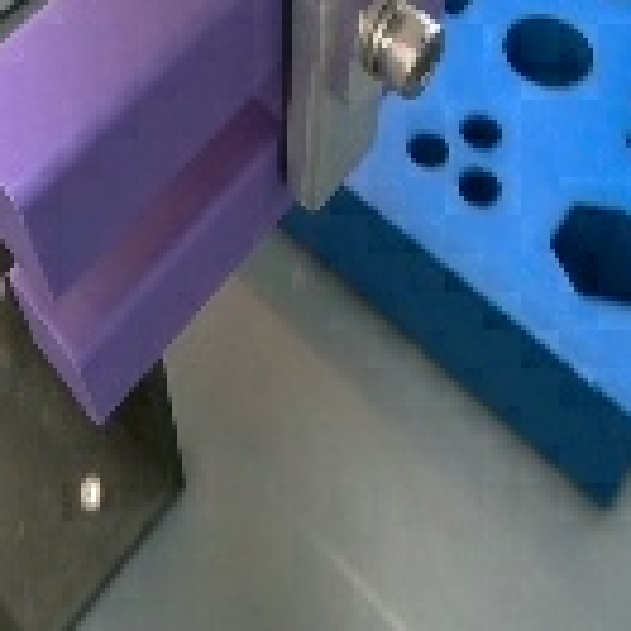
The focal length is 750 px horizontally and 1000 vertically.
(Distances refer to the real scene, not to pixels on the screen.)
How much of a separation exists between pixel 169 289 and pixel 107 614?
0.593 ft

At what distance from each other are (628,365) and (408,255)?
9.0 cm

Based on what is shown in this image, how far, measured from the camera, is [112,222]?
122mm

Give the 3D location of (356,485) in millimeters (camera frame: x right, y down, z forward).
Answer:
(16, 53, 322)

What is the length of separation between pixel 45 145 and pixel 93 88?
0.010 m

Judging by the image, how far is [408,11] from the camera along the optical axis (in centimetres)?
12.7

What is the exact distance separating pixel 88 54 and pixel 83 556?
21.9 centimetres

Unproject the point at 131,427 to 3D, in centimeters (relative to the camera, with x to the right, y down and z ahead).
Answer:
(-7.7, 3.5, 30.9)

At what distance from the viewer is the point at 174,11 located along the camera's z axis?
116 millimetres

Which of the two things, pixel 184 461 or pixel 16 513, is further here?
pixel 184 461

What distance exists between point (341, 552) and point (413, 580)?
0.029 metres

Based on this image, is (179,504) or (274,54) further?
(179,504)

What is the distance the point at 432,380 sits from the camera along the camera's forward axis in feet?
1.138

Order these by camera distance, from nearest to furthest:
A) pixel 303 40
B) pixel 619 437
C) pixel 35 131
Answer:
pixel 35 131, pixel 303 40, pixel 619 437

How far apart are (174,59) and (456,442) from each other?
244 millimetres

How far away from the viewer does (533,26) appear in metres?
0.391

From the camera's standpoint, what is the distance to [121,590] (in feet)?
0.976

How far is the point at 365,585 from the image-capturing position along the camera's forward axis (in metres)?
0.303

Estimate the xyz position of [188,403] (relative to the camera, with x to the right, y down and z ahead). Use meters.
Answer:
(-0.058, 0.030, 0.337)

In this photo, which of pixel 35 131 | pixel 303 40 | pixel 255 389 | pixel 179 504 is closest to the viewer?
pixel 35 131

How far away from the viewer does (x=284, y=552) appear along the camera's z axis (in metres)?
0.308

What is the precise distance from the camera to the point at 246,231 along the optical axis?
0.161 metres

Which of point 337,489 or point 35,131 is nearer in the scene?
point 35,131
